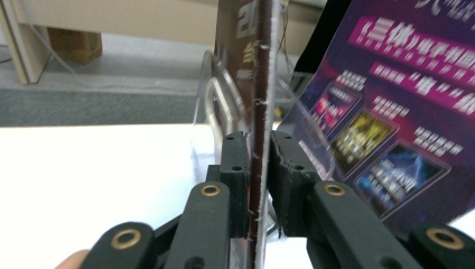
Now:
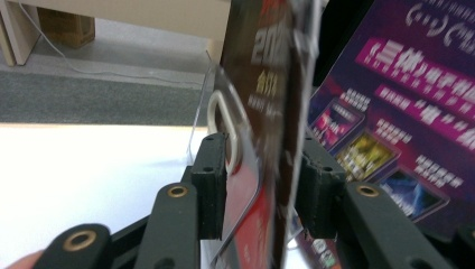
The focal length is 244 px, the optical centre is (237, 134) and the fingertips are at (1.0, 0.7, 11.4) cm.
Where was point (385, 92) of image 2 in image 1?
[380, 69]
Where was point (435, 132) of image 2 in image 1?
[431, 102]
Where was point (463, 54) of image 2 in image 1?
[452, 21]
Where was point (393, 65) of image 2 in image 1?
[385, 41]
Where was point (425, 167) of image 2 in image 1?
[424, 138]
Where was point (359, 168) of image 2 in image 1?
[359, 147]
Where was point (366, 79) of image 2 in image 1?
[360, 58]
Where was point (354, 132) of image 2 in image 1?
[352, 113]
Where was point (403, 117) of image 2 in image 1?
[399, 91]
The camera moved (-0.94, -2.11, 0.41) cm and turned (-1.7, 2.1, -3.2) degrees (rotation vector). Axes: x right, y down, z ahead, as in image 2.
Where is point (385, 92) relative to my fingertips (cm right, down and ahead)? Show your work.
In image 1: (380, 69)
Lens distortion: small
With the camera's turn undone = (380, 69) rotated by (1.7, -2.1, 3.2) degrees = (373, 70)
Shift in y = 70 - 92 = -22 px
Pixels from centre = 70 - 134 = -64 px
Depth = (focal length * move down - pixels from centre * move ahead) / shift = (244 * (-2.11) - (-64) * 0.41) / (-22) = (-514.84 - (-26.24)) / (-22) = -488.6 / (-22) = 22.2 cm
Right of the camera ≈ 13.7 cm
Down from the camera ≈ -3.9 cm
From the fingertips = (right, down, depth) - fingertips = (13.7, -3.9, 22.2) - (1.0, 0.7, 11.4) = (12.7, -4.6, 10.8) cm
Is that point where the fingertips would close? no
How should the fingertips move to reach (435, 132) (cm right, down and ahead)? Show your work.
In image 1: (431, 102)
Lens distortion: small
With the camera's turn undone = (431, 102) rotated by (1.7, -2.1, 3.2) degrees = (419, 106)
Shift in y = 106 - 132 = -26 px
Pixels from centre = 106 - 134 = -28 px
Depth = (focal length * move down - pixels from centre * move ahead) / shift = (244 * (-2.11) - (-28) * 0.41) / (-26) = (-514.84 - (-11.48)) / (-26) = -503.36 / (-26) = 19.4 cm
Right of the camera ≈ 15.9 cm
Down from the camera ≈ -0.2 cm
From the fingertips = (right, down, depth) - fingertips = (15.9, -0.2, 19.4) - (1.0, 0.7, 11.4) = (14.9, -0.9, 8.0) cm
Is that point where the fingertips would close? no
